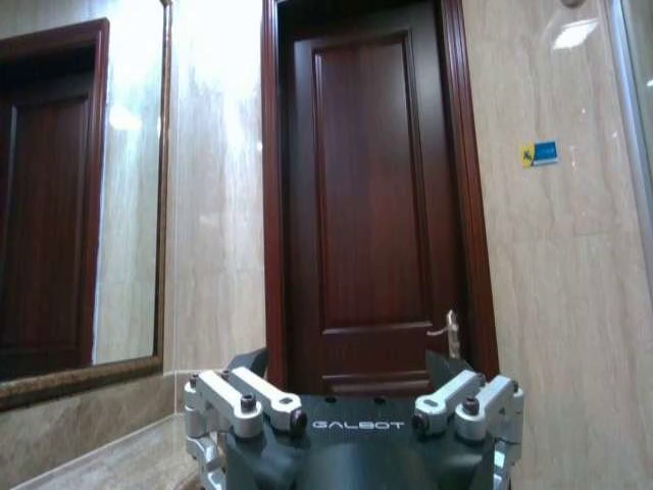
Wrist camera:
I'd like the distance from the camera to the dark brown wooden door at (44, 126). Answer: Depth: 159.6 cm.
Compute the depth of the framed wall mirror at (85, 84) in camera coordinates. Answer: Depth: 159.6 cm.
